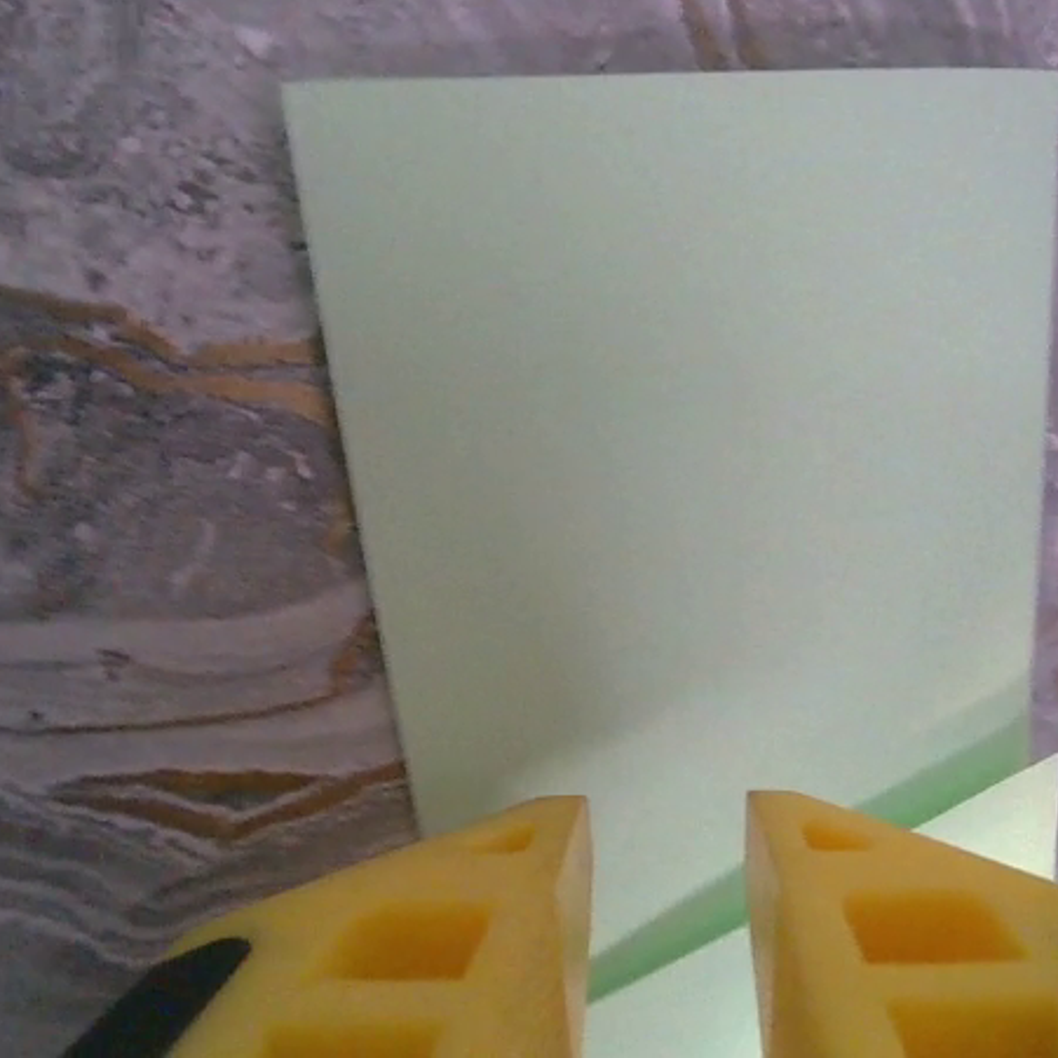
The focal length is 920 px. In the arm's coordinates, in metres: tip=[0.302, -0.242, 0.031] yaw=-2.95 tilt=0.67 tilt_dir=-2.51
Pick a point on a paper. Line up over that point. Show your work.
Paper: pixel (686, 402)
Spot straight below the gripper: (581, 781)
Error right in the picture: about 0.013 m
Error up in the picture: about 0.043 m
Picture right, in the arm's axes = (cos(yaw), sin(yaw)) = (cos(-2.95), sin(-2.95)) = (-0.982, -0.190)
Picture up, in the arm's axes = (-sin(yaw), cos(yaw)) = (0.190, -0.982)
Move = error right * picture right + error up * picture up = 0.013 * (-0.982, -0.190) + 0.043 * (0.190, -0.982) = (-0.005, -0.045) m
Goal = tip + move = (0.302, -0.242) + (-0.005, -0.045) = (0.297, -0.287) m
Distance to move = sqrt((-0.005)^2 + (-0.045)^2) = 0.045 m
Lined up already (within 0.02 m)? 0.045 >= 0.02, so no
